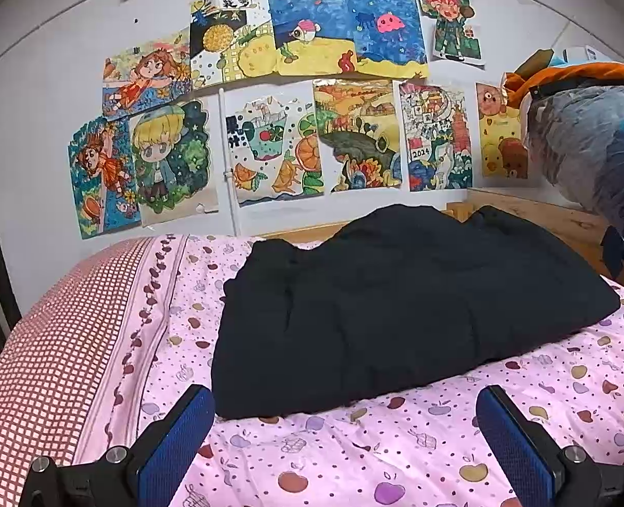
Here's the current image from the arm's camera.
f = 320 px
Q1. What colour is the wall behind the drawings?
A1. The wall is white.

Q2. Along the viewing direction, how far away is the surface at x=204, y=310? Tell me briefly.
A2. It's about 47.0 cm away.

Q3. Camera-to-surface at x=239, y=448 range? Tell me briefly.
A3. Looks like 21.9 cm.

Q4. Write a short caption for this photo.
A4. Dark cloth item spread on a bed below colourful drawings

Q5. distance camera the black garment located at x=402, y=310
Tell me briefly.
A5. It's about 32.5 cm away.

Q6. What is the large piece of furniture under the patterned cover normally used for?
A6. Sleeping or resting on

